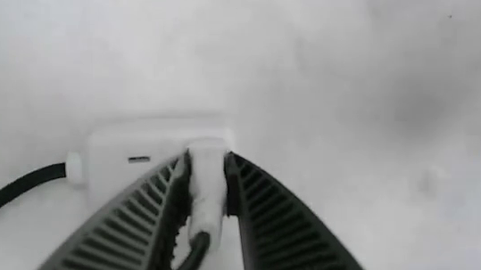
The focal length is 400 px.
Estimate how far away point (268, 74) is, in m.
0.146
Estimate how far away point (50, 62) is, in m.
0.142
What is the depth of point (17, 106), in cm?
14.4
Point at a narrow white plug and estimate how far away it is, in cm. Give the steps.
Location: (208, 184)
Edge pixels: (191, 194), (226, 194)
Size in the image = 226 - 191 = 35 px
True size ≈ 1.0 cm
Distance = focal length · true size / size in the image = 400 · 1.0 / 35 = 11.4 cm
